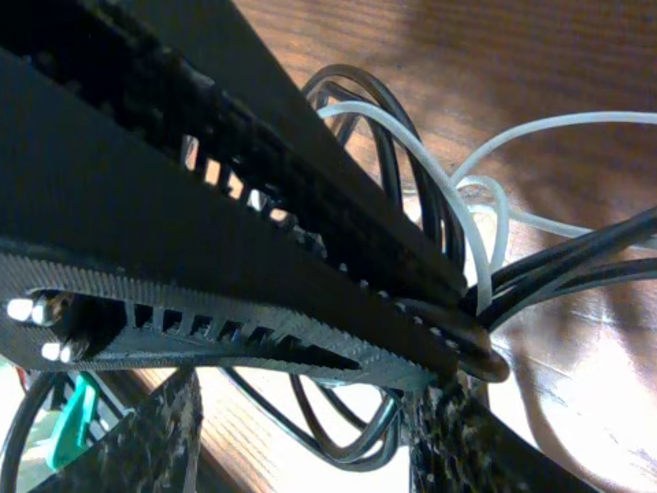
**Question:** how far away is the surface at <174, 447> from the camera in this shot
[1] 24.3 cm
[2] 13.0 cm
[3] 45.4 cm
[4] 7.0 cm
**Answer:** 4

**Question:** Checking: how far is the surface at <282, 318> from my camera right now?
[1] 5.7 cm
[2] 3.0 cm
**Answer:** 1

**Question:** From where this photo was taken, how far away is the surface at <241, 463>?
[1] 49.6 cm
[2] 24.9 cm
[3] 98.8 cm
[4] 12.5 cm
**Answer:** 2

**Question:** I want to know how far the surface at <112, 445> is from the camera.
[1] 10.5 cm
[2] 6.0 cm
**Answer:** 2

